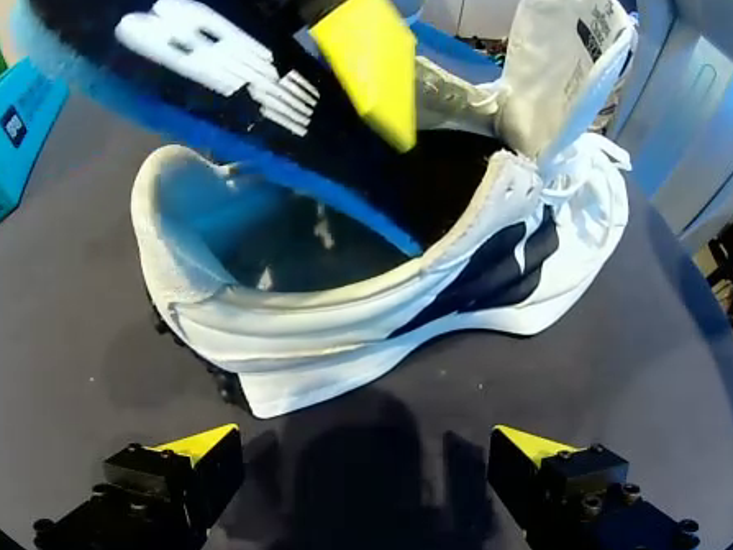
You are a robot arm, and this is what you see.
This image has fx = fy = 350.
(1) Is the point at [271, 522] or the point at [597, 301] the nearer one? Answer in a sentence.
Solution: That's the point at [271, 522].
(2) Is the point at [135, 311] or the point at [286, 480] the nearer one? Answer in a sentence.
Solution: That's the point at [286, 480].
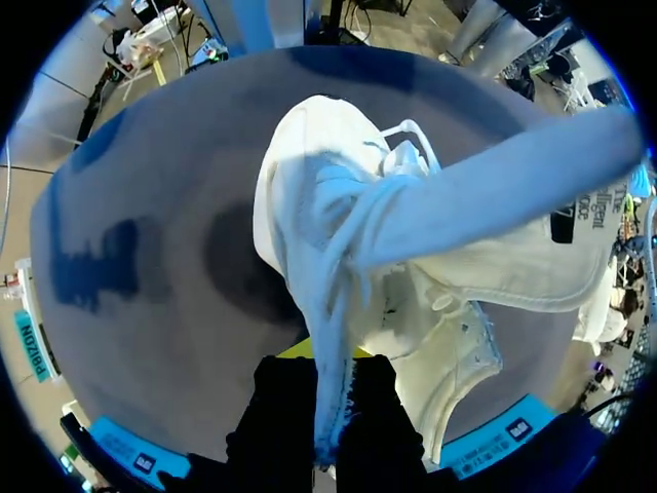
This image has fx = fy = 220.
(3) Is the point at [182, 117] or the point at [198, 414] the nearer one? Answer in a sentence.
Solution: That's the point at [182, 117].
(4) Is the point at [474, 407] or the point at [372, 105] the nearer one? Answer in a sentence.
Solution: That's the point at [372, 105].
